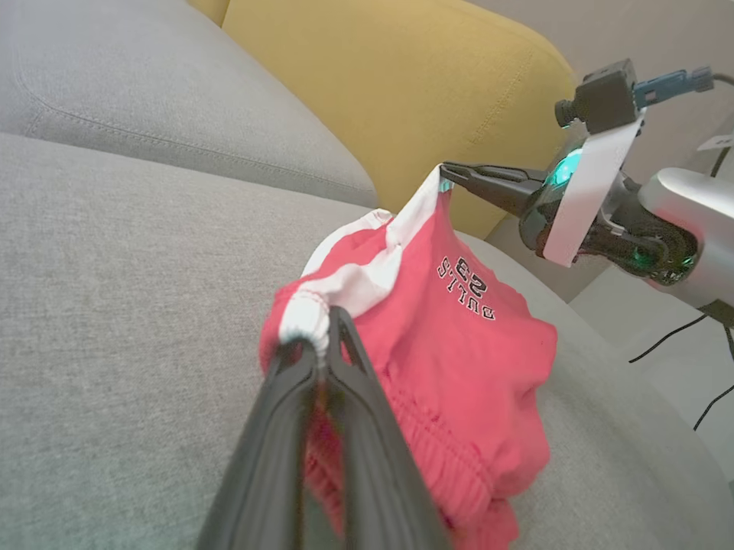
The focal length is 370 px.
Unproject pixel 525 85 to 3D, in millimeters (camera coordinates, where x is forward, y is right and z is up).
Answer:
(661, 262, 316)

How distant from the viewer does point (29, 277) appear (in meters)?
0.125

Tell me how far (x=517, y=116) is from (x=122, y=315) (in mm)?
720

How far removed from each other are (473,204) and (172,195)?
63.7 cm

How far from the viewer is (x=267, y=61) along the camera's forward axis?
39.05 inches

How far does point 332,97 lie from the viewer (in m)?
0.825

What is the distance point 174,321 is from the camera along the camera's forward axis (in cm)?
15.1

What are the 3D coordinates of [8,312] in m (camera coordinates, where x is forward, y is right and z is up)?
(0.111, -0.124, -0.012)

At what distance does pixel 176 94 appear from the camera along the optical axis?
0.443 m

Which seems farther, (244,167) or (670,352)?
(670,352)

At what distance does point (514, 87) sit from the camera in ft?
2.137

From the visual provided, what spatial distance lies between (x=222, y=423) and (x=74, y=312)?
7.1cm

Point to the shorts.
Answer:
(443, 344)

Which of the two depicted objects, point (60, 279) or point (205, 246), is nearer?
point (60, 279)

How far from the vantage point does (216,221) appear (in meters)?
0.237

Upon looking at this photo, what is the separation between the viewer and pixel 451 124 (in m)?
0.664
